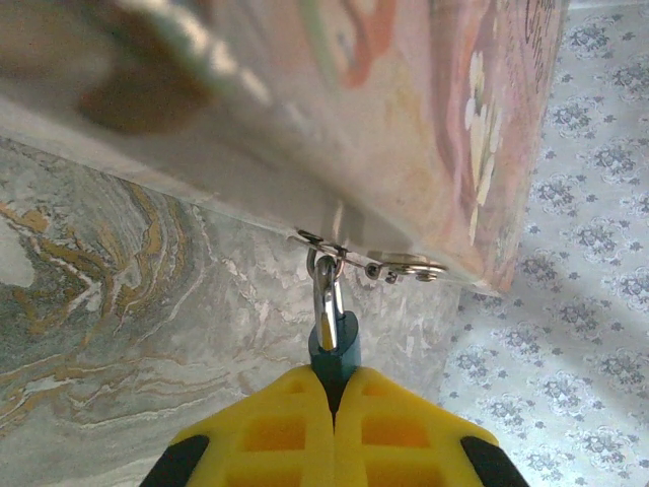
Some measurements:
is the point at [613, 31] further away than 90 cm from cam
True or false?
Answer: false
